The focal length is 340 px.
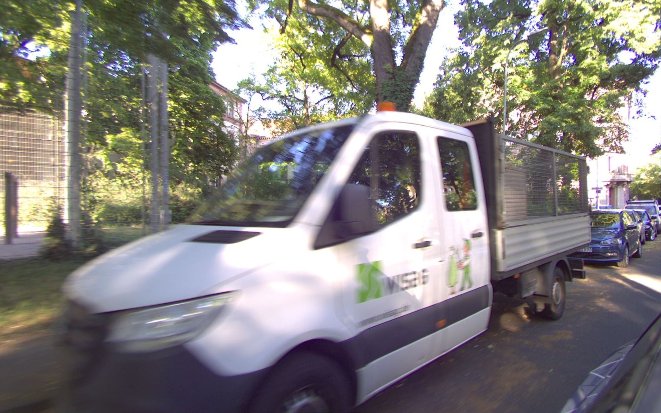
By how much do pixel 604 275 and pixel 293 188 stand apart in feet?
24.1

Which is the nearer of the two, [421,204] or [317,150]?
[317,150]

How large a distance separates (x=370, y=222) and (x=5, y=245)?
1116 centimetres

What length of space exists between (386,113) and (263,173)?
3.31 feet

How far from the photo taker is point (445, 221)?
9.23 ft

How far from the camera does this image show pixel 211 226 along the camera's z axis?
2151 millimetres

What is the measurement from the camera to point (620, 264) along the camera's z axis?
8681mm

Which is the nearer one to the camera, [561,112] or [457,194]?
[457,194]

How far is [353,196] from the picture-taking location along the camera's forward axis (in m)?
1.95

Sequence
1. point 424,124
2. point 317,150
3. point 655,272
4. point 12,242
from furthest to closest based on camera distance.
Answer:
point 12,242, point 655,272, point 424,124, point 317,150

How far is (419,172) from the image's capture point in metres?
2.77

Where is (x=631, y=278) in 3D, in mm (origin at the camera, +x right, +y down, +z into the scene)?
(6235, 1496, 6977)

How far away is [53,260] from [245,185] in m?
5.78

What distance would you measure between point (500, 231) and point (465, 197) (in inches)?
21.6

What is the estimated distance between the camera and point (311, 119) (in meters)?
3.08

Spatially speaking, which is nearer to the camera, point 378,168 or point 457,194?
point 378,168

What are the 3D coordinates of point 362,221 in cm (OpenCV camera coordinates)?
(31, 16, 294)

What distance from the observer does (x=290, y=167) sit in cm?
237

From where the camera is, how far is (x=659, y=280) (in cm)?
674

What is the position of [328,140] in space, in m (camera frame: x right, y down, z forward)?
(0.02, -0.46, 2.63)

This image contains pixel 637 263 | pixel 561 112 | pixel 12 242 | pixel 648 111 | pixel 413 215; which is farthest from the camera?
pixel 648 111

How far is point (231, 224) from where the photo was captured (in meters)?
2.08

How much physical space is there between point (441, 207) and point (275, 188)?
4.52 ft
